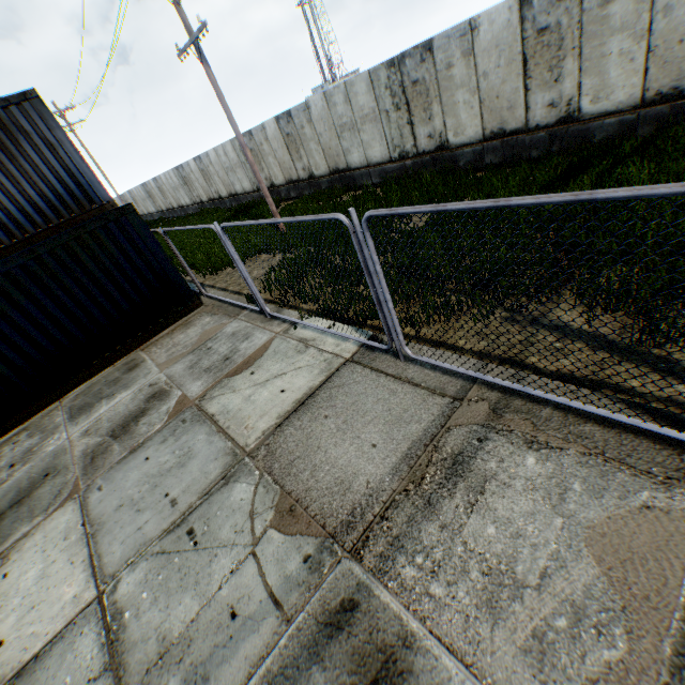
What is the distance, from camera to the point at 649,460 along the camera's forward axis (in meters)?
2.83

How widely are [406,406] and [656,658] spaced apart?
2665mm

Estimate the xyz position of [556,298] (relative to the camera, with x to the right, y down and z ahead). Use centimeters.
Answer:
(316, -66, 506)

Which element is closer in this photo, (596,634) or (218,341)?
(596,634)

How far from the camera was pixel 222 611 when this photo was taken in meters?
3.08

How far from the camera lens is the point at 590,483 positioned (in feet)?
9.35

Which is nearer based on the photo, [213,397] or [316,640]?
[316,640]

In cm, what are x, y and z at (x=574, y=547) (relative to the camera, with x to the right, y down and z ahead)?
(173, 153, 255)

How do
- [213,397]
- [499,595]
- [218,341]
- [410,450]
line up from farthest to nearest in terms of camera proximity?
[218,341], [213,397], [410,450], [499,595]

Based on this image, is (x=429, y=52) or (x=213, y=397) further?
(x=429, y=52)

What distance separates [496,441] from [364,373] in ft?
6.71

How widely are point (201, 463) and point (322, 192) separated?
14.5 metres

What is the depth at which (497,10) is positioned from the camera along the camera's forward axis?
329 inches

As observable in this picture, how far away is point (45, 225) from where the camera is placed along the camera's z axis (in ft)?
30.2

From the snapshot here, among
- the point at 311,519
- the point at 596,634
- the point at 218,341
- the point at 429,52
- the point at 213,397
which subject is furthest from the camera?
the point at 429,52

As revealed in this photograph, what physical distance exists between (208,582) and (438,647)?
2.20 m

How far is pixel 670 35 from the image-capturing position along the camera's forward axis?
6.85 metres

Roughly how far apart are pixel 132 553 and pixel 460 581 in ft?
11.8

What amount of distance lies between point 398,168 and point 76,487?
13.3 metres

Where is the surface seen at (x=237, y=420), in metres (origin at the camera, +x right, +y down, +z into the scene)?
(-1.59, 1.17, 5.16)

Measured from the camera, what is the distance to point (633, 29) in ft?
23.4

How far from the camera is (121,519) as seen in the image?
4.40 metres

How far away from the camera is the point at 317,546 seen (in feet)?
10.6
